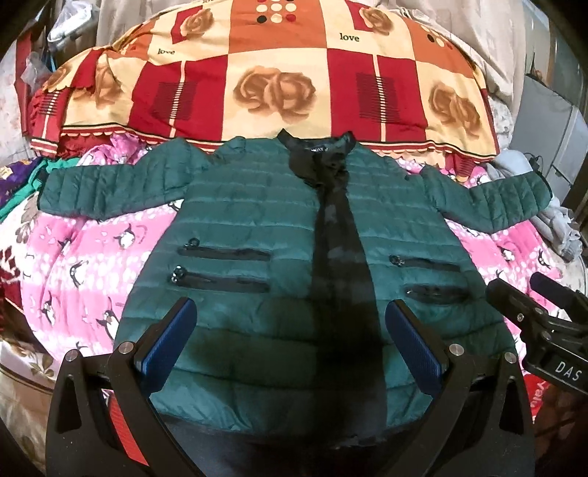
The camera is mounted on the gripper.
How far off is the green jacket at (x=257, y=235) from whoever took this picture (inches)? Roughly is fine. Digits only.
11

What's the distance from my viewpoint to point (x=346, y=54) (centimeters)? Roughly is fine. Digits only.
44

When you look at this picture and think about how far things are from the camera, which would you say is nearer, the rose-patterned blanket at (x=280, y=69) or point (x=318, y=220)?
point (x=318, y=220)

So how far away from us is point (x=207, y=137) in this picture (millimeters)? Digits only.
500

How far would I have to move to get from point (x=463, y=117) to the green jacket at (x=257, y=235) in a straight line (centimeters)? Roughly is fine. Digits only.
68

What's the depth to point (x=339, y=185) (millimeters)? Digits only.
366

